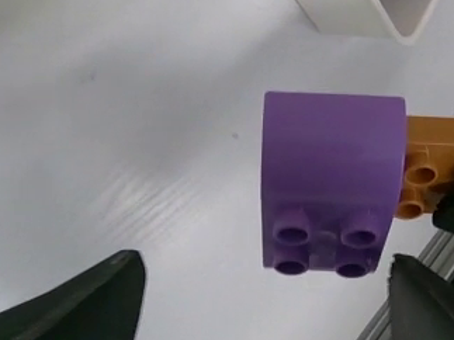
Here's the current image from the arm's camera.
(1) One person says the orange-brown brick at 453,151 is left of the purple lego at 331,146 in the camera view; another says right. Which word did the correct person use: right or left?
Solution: Right.
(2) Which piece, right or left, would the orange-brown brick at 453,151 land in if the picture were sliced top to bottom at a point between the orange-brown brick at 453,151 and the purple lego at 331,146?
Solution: Right.
